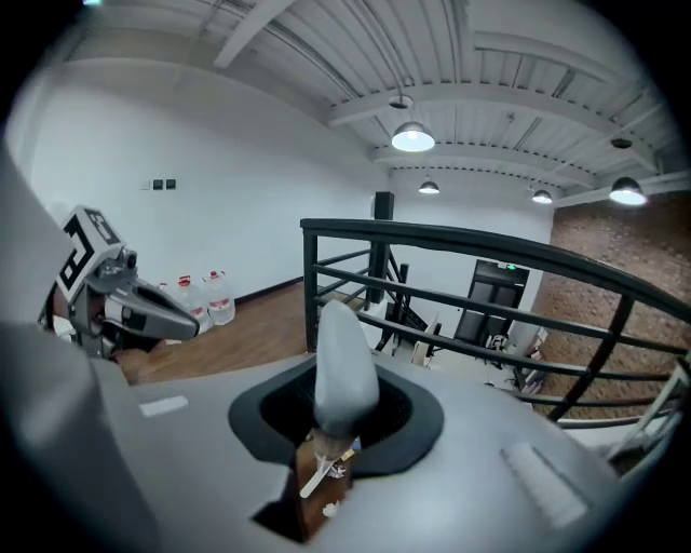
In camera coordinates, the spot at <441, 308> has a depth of 17.1 feet.
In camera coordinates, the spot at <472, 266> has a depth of 14.5 feet.
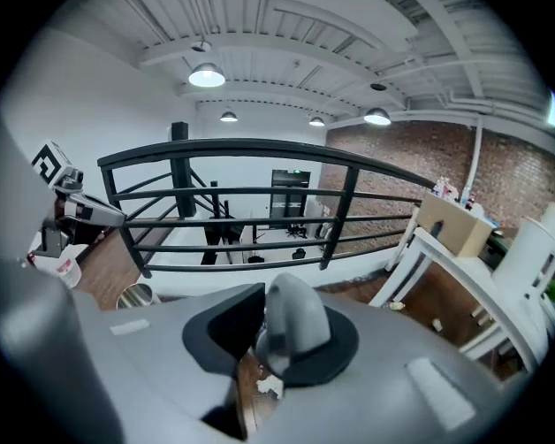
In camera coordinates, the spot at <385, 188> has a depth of 10.0 feet.
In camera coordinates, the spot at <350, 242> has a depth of 14.8 feet.
